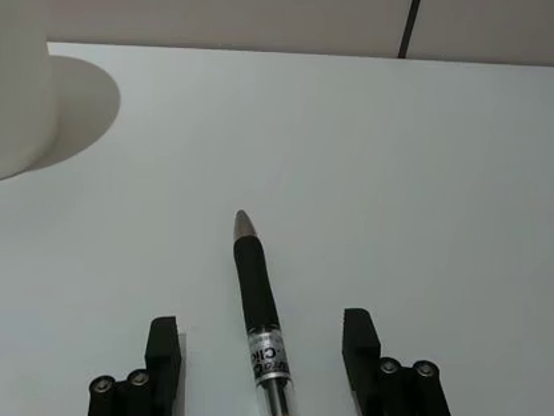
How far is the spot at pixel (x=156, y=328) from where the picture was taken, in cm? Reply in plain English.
Relative to the camera, the spot at pixel (x=156, y=328) sits at a depth of 16.4cm.
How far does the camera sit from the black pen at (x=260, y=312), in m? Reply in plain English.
Relative to the camera, the black pen at (x=260, y=312) sits at a depth of 0.188m.
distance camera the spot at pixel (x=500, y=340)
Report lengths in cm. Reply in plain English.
Seen from the camera, the spot at pixel (x=500, y=340) lies at a depth of 20.9cm.
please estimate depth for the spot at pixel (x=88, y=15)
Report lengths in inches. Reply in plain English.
In camera coordinates, the spot at pixel (x=88, y=15) has a depth of 11.2in.
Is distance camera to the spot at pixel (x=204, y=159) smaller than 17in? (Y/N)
Y.
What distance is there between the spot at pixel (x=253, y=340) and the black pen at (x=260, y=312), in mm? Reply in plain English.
The distance of the spot at pixel (x=253, y=340) from the black pen at (x=260, y=312) is about 10mm.
